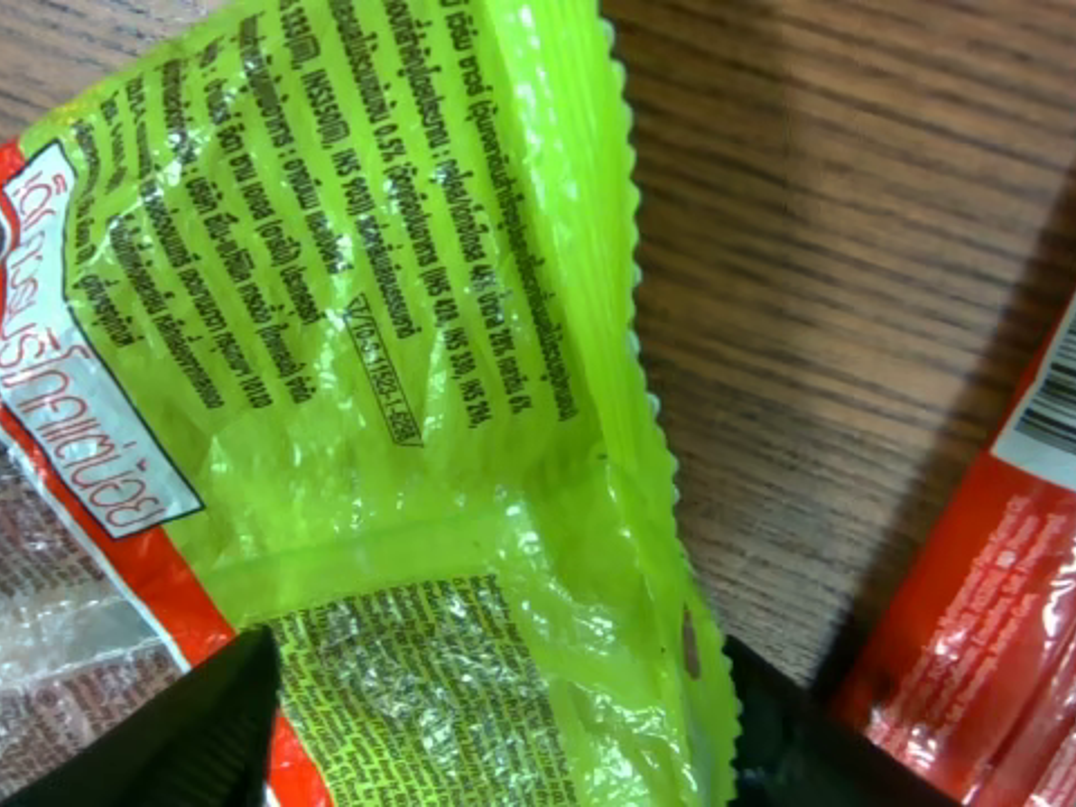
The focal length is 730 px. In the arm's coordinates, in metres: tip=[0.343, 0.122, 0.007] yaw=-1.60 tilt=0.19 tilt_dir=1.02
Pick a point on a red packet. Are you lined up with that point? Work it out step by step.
Red packet: pixel (1050, 606)
Going straight down, the gripper lands at: (495, 635)
Error right in the picture: about 0.067 m
Error up in the picture: about 0.013 m
Picture right, in the arm's axes = (cos(yaw), sin(yaw)) = (cos(-1.60), sin(-1.60)) = (-0.029, -1.000)
Picture up, in the arm's axes = (-sin(yaw), cos(yaw)) = (1.000, -0.029)
Move = error right * picture right + error up * picture up = 0.067 * (-0.029, -1.000) + 0.013 * (1.000, -0.029) = (0.011, -0.067) m
Target = tip + move = (0.343, 0.122) + (0.011, -0.067) = (0.354, 0.055) m
Distance to move = sqrt(0.011^2 + (-0.067)^2) = 0.068 m
Lined up (within 0.02 m)? 0.068 >= 0.02, so no
